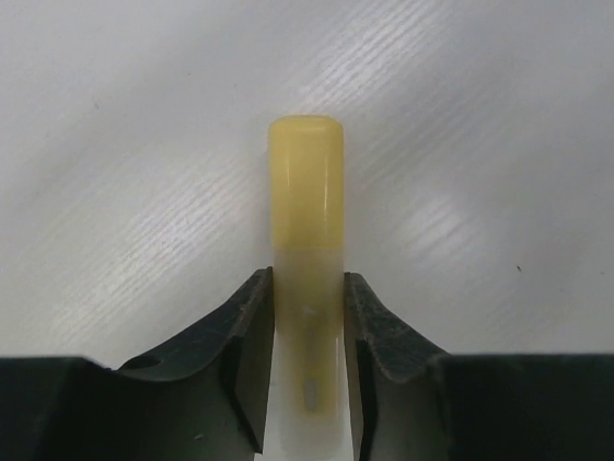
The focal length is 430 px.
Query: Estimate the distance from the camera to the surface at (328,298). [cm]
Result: 13.8 centimeters
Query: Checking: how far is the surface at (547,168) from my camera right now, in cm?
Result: 16.2 centimeters
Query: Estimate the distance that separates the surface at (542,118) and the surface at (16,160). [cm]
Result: 19.5 centimeters
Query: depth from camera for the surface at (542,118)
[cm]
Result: 15.9 centimeters
